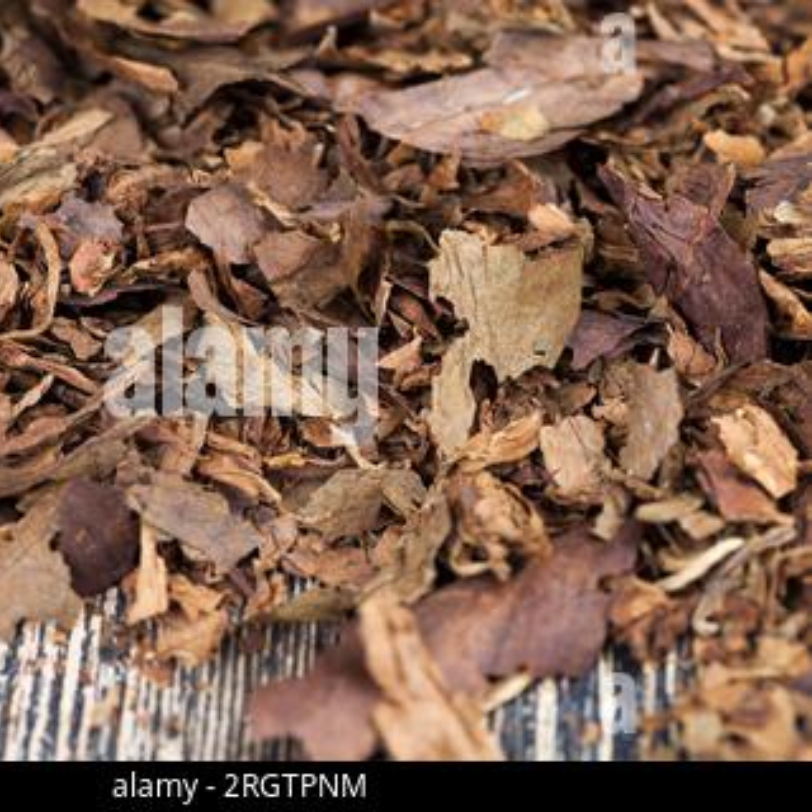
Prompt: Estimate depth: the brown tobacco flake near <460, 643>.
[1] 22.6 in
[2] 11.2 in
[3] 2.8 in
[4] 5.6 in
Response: 4

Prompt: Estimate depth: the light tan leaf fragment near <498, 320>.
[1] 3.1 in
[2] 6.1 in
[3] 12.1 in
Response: 2

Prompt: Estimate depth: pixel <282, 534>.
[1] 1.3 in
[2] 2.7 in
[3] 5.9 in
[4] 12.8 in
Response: 3

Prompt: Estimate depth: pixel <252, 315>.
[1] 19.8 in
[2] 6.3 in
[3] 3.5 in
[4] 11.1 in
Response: 2

